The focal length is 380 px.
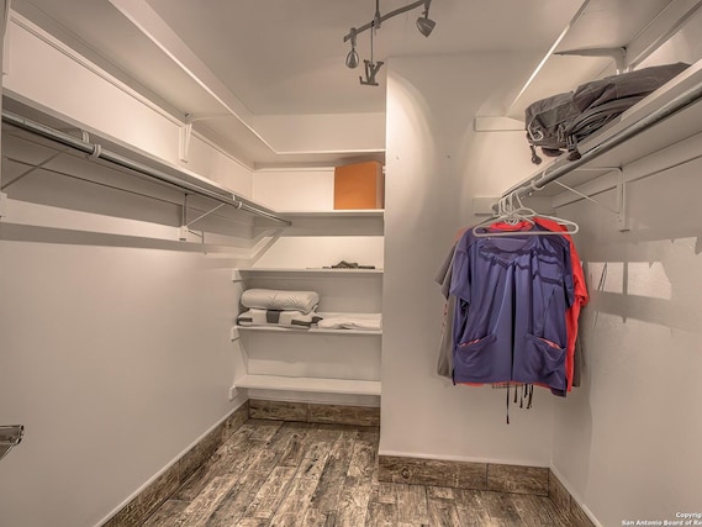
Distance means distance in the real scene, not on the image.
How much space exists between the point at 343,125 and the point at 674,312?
98.7 inches

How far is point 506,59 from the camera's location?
7.59 ft

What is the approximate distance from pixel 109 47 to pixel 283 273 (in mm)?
1993

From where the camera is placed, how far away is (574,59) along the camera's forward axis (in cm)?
177

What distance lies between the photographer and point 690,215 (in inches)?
50.5

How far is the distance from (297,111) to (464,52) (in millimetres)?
1377

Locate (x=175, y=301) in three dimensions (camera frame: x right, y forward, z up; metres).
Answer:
(-0.99, 2.10, -0.21)

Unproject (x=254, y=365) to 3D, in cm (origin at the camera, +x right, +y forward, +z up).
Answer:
(-83, 325, -88)

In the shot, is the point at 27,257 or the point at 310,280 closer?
the point at 27,257

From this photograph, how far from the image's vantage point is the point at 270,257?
325 cm

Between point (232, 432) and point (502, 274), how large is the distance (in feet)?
7.52

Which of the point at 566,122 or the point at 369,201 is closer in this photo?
the point at 566,122

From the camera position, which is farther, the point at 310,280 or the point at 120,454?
the point at 310,280

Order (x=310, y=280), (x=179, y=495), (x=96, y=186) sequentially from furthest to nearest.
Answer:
1. (x=310, y=280)
2. (x=179, y=495)
3. (x=96, y=186)

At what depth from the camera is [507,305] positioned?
1841 mm

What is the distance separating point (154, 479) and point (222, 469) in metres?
0.54

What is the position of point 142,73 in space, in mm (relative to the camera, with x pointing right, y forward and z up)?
(-958, 1709, 871)

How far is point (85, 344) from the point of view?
1.50m

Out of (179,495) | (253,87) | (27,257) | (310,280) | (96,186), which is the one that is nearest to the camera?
(27,257)

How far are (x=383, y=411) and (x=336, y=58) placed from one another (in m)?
2.19

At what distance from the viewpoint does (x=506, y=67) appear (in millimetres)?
2313

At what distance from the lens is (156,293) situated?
1.93 m

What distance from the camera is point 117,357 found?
1.67 metres
